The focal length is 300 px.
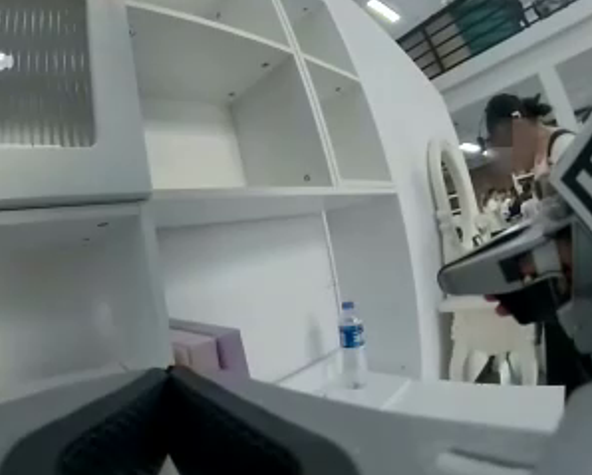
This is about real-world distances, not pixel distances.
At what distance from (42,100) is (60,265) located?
0.332m

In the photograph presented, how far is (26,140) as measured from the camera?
20.7 centimetres

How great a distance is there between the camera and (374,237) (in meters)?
0.900

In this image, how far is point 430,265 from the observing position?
155.1cm

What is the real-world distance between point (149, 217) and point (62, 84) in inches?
7.48

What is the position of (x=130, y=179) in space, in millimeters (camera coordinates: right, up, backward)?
(-175, 64, -287)

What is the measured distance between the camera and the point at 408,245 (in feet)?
2.756

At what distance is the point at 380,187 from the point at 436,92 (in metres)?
2.173

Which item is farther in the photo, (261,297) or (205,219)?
(261,297)

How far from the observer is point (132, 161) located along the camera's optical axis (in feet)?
0.958

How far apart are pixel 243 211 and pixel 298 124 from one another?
0.227 m

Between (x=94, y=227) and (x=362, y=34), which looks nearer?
(x=94, y=227)

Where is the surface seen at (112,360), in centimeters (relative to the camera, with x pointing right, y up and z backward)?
(-32.9, -24.6, -47.5)

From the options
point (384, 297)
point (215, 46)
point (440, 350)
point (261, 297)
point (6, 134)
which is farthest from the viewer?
point (440, 350)

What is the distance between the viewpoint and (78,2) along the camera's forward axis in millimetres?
262

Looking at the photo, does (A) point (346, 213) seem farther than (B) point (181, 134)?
Yes

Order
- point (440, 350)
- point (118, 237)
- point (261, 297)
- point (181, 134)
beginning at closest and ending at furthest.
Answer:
point (118, 237) < point (181, 134) < point (261, 297) < point (440, 350)

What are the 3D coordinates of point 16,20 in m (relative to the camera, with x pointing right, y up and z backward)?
(-0.302, 0.271, -0.201)

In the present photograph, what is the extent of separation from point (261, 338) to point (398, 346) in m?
0.396

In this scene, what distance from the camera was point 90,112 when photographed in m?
0.262

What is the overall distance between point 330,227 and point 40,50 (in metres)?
0.878

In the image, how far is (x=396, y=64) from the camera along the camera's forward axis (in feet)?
6.198

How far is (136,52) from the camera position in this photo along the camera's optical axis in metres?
0.436
